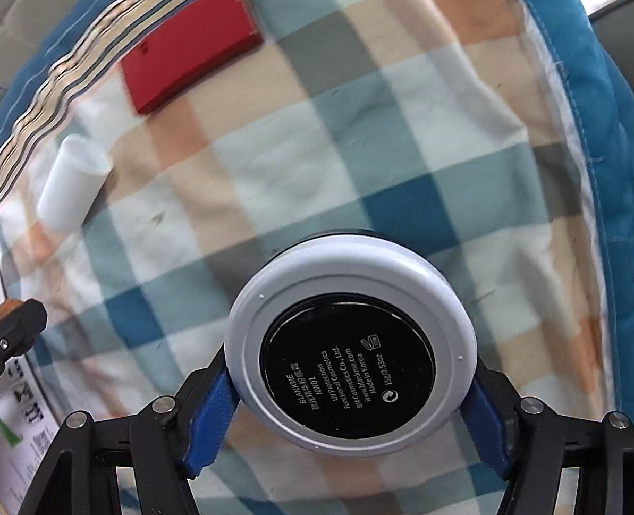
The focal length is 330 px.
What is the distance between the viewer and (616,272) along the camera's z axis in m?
0.09

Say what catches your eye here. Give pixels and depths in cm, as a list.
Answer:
- round white compact [351, 344]: 8.1 cm

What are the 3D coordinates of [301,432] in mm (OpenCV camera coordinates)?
(-6, 54, 91)

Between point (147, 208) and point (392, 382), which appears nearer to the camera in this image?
point (392, 382)

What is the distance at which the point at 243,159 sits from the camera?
0.12m

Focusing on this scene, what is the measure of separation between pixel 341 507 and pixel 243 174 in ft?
0.60

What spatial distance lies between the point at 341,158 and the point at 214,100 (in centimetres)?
6.0

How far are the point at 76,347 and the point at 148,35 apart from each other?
0.628ft

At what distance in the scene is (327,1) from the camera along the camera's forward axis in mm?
96

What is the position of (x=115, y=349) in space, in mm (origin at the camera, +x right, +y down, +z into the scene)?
(-120, 54, 161)

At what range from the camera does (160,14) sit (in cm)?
10.9

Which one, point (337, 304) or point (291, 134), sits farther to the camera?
point (291, 134)

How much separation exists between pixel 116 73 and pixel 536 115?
18.7cm

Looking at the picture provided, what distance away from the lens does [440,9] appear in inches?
3.31

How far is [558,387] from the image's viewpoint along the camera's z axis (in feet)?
0.36

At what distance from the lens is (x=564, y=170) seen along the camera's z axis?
8.7 centimetres

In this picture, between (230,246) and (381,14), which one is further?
(230,246)

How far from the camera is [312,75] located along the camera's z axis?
0.360 feet
